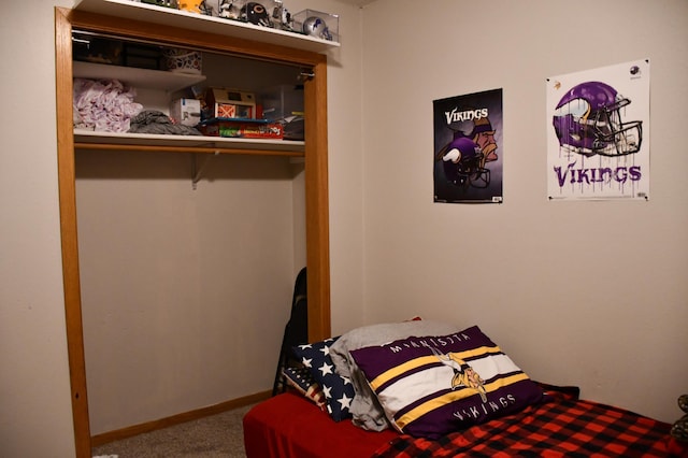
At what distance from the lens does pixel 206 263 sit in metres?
3.50

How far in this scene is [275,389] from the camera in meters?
3.54

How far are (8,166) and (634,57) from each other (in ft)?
7.82

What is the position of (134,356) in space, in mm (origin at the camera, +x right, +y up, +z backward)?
(-1217, -741, -3289)

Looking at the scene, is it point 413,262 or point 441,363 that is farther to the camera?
point 413,262

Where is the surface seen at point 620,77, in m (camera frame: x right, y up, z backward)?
(1.04, 0.57, -2.12)

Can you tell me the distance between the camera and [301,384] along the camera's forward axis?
2.44 metres

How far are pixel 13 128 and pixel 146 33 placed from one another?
2.18 feet

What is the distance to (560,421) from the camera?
82.4 inches

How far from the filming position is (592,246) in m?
2.22

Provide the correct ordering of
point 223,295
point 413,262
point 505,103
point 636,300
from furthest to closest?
1. point 223,295
2. point 413,262
3. point 505,103
4. point 636,300

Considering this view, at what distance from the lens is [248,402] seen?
12.2 ft

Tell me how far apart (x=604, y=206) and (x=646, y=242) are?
20 centimetres

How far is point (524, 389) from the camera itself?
2.25m

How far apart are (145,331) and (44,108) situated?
1542mm

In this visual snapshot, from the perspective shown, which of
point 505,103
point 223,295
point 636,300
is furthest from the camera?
point 223,295

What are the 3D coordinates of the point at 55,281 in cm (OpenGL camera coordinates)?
(-116, -21, -227)

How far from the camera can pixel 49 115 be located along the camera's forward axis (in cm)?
223

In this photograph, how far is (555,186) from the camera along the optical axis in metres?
2.34

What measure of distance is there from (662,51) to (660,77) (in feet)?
0.30

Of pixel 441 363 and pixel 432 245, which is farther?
pixel 432 245

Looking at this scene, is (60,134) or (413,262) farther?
(413,262)

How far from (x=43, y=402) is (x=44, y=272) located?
52 cm
